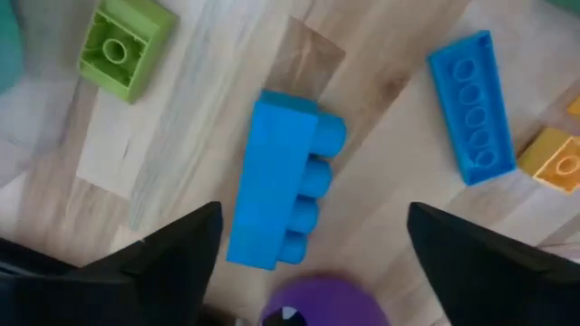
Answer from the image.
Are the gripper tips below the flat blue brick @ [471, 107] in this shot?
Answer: yes
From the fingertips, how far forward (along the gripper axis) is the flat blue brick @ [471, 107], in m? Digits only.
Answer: 0.084
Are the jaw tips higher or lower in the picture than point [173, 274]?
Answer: higher
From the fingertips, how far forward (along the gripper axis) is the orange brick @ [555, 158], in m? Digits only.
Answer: 0.079
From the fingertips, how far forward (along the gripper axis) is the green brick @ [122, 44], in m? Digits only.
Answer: 0.078
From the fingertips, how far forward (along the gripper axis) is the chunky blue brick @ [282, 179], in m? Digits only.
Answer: 0.075
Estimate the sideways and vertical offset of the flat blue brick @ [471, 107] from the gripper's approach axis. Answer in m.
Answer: right: 0.100; up: 0.028
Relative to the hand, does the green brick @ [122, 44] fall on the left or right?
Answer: left
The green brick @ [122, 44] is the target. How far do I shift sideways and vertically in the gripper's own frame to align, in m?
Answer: left: 0.104; up: 0.063
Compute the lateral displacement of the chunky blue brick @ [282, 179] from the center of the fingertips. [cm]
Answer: left: 1.6
